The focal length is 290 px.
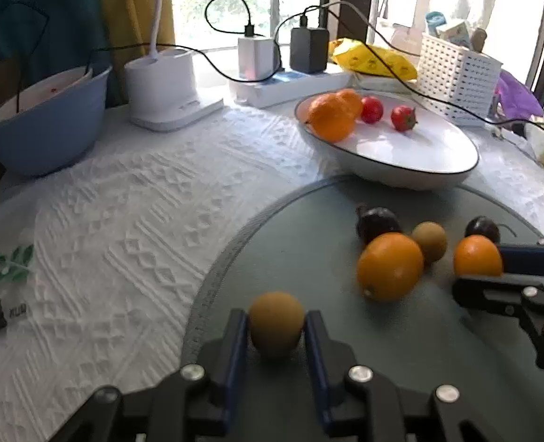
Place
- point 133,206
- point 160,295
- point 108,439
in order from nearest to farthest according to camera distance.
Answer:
point 108,439 < point 160,295 < point 133,206

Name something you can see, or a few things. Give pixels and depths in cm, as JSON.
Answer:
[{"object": "small tan fruit", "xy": [275, 322], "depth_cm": 10.7}]

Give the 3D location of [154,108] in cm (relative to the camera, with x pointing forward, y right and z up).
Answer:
(29.6, -13.4, 13.2)

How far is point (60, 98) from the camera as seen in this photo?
176mm

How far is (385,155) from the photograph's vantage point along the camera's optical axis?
0.787 feet

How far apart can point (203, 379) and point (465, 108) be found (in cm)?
40.6

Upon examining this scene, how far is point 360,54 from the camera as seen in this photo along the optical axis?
0.367m

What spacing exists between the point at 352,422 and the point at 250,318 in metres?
0.061

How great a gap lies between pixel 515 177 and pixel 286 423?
0.350m

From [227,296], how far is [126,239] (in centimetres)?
8.3

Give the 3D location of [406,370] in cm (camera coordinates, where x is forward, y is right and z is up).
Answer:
(11.4, 6.5, -7.0)

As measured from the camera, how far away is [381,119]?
290 millimetres

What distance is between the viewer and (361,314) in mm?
137

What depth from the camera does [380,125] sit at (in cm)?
28.6

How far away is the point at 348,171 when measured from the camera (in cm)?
23.0

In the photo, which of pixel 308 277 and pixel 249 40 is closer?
pixel 308 277

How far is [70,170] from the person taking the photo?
0.231 m

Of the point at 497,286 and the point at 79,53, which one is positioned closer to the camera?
the point at 497,286
